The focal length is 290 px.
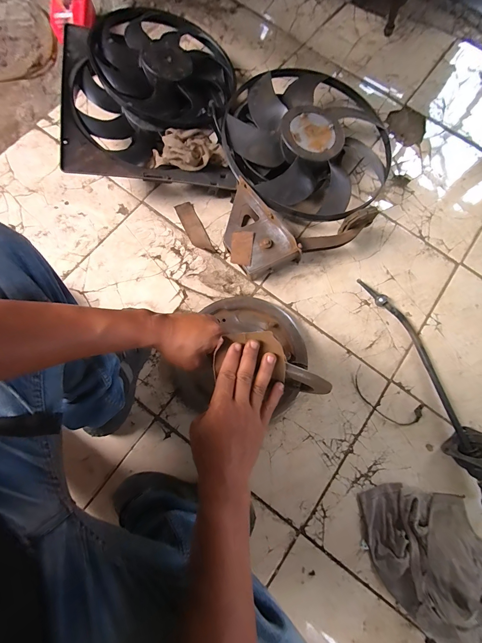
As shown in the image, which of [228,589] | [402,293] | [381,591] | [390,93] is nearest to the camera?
[228,589]

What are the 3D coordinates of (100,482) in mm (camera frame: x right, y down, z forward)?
(-298, 342, 608)

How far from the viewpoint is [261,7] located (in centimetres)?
92.5

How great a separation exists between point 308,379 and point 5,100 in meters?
1.097

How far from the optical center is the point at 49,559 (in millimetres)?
307

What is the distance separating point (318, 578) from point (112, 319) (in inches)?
26.45

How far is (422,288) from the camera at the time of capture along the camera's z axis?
29.84 inches

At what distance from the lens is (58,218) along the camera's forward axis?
2.436 ft

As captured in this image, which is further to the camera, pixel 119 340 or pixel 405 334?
pixel 405 334

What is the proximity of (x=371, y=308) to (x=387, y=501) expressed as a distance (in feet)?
1.475

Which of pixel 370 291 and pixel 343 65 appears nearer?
pixel 370 291

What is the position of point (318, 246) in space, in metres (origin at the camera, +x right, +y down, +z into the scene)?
(0.191, -0.185, 0.708)

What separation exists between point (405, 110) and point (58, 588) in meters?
1.293

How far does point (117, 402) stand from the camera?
1.822 feet

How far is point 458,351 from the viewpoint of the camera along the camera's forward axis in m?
0.719

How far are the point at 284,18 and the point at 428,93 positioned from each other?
52.5 cm

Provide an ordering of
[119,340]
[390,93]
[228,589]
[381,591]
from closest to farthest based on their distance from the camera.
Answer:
[228,589], [119,340], [381,591], [390,93]

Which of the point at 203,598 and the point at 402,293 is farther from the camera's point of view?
the point at 402,293

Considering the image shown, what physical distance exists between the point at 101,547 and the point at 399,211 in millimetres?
961

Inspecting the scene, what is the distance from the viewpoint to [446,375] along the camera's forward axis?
70.7cm

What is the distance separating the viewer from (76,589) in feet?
0.983

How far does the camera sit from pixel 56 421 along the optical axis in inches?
13.73

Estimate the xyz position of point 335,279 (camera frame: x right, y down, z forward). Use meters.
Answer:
(0.251, -0.111, 0.761)
